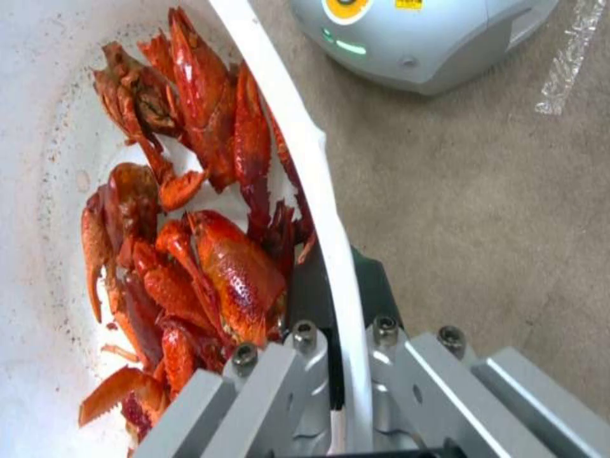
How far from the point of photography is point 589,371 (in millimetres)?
588

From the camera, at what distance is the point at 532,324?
2.044 feet

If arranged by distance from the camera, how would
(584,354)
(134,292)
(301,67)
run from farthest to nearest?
(301,67) → (584,354) → (134,292)

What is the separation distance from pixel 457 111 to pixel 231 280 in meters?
0.68

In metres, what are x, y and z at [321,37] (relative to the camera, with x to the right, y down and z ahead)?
(0.032, -0.282, 0.612)

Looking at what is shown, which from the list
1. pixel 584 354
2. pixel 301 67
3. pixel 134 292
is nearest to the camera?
pixel 134 292

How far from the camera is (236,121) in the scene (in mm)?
141

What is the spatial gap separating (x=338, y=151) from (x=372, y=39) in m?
0.29

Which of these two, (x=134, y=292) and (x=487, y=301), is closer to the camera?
(x=134, y=292)

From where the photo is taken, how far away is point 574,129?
0.59 m

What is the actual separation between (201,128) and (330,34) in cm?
50.1

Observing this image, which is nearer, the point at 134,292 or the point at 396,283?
the point at 134,292

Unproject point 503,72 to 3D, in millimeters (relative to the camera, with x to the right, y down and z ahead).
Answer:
(405, -241, 635)

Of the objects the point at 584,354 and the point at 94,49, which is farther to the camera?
the point at 584,354

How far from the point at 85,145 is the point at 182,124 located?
0.248 ft

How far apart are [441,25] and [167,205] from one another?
0.48 m

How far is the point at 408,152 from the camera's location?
2.377 feet

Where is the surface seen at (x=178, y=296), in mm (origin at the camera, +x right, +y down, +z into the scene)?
(-62, 25, 154)

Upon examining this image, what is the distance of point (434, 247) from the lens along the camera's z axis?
707 millimetres

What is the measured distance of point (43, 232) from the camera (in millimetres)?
188

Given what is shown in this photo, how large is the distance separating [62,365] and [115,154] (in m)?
0.11

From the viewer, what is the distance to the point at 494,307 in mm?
653

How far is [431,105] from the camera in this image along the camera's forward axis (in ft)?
2.29
